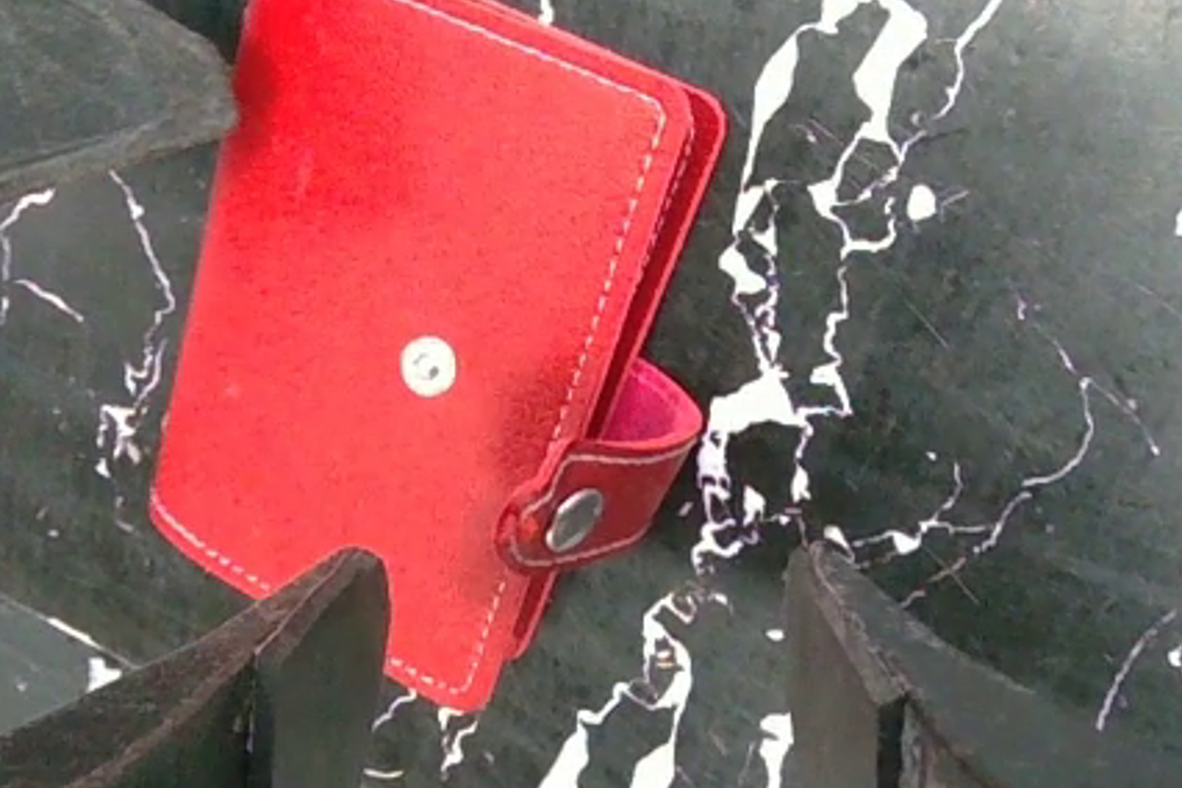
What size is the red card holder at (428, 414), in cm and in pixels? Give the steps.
Physical span ≈ 9.9 cm
Opposite edges: (391, 633), (515, 13)
Span in pixels = √((515 − 391)² + (633 − 13)²) = 632 px
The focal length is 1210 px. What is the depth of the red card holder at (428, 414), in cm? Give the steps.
Depth = focal length × physical span / span in pixels = 1210 × 9.9 / 632 = 19.0 cm
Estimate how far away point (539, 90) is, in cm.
16.3
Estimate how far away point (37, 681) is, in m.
0.270
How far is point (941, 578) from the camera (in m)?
0.185
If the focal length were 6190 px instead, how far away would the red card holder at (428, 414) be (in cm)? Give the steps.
Depth = focal length × physical span / span in pixels = 6190 × 9.9 / 632 = 97.0 cm
